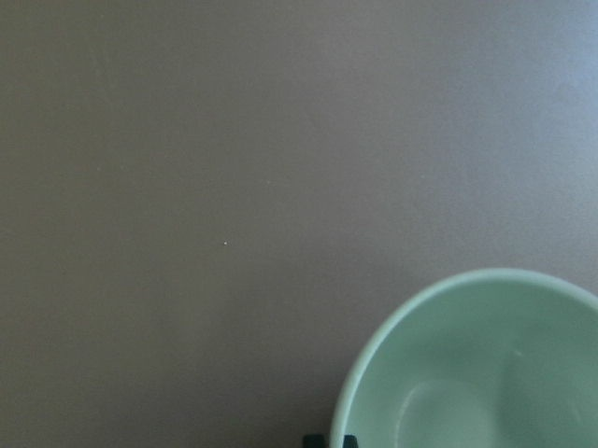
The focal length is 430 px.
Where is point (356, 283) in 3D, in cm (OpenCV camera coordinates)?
(2.7, 2.7, 20.6)

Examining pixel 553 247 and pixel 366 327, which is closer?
pixel 366 327

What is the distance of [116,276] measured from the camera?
7.31 inches

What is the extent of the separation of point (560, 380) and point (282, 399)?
4.73 inches

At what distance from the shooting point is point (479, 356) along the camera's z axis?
7.54 inches

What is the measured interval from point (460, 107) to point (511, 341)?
128 millimetres

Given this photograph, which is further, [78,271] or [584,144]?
[584,144]

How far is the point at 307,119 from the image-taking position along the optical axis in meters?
0.222

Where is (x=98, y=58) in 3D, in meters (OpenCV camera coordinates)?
(-0.096, -0.081, 0.208)

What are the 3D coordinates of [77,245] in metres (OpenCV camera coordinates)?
(-0.095, 0.008, 0.185)

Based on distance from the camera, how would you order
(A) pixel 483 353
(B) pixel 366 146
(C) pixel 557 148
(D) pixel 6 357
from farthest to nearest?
(C) pixel 557 148
(B) pixel 366 146
(A) pixel 483 353
(D) pixel 6 357

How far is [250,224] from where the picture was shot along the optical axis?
0.665ft

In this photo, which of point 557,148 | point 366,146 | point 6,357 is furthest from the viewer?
point 557,148

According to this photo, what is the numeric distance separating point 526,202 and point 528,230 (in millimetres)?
16

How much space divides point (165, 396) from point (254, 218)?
0.278ft

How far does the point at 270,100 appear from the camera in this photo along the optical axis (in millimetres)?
221

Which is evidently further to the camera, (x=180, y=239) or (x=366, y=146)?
(x=366, y=146)

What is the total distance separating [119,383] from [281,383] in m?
0.067

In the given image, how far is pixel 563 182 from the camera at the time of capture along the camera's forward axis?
0.244 m

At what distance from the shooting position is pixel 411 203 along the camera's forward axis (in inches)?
8.74

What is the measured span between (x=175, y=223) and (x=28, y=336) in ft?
0.239

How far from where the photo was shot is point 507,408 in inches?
7.61

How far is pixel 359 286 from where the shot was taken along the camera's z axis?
0.206 m
